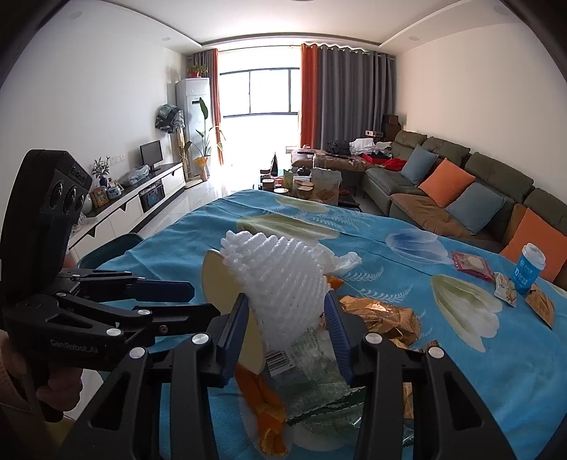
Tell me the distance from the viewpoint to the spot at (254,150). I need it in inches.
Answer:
146.9 inches
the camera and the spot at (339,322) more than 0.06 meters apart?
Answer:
Yes
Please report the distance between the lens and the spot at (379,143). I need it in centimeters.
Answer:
259.6 centimeters
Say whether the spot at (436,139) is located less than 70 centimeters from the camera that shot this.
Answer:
No
